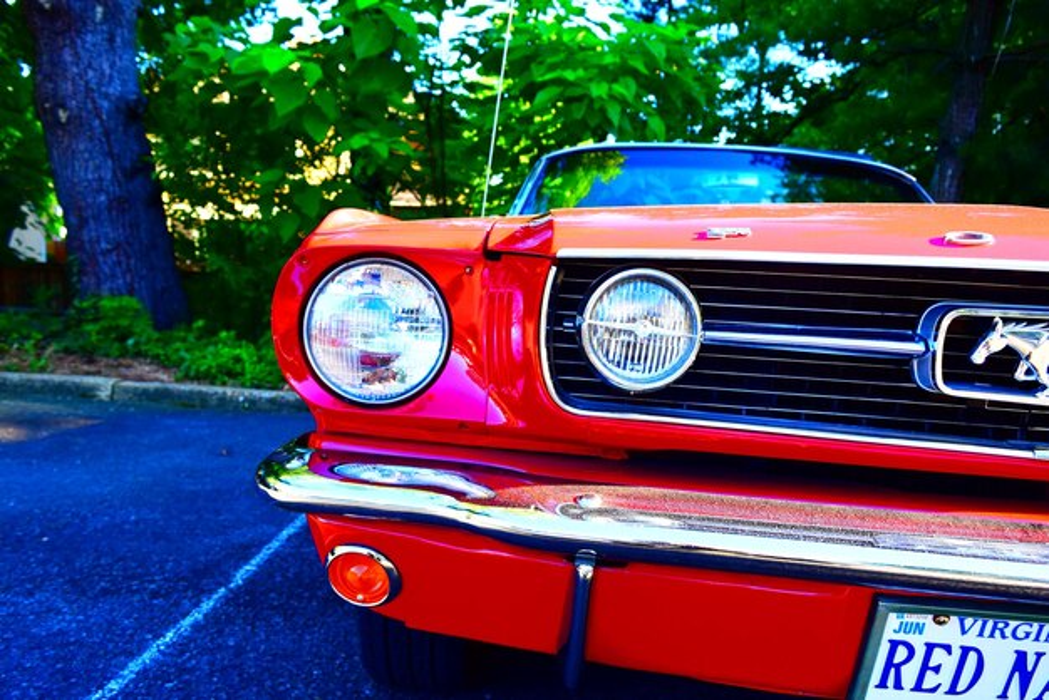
If I'm looking through this camera, how far away is the amber turn signal light?
=> Looks like 98.6 centimetres.
Check whether the width of the amber turn signal light is under 20 centimetres. Write 1 for yes and 0 for no.
=> 1
For this image, determine the depth of the headlight glass at (376, 330).
=> Close to 102.9 centimetres.
distance camera the chrome headlight bezel at (434, 317)
=> Somewhere near 102.2 centimetres.
